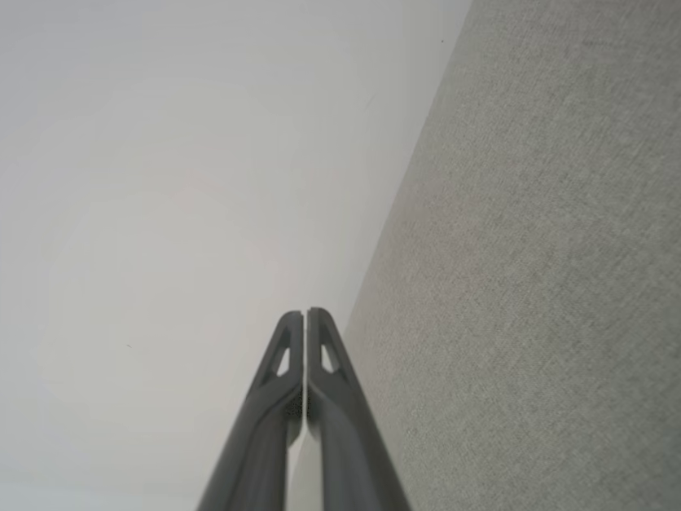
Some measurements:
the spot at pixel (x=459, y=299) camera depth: 0.253 metres
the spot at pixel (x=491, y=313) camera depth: 0.223 metres
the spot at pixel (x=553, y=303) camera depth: 0.187 metres
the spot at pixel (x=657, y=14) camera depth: 0.160 metres
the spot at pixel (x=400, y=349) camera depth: 0.319 metres
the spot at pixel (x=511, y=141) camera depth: 0.235 metres
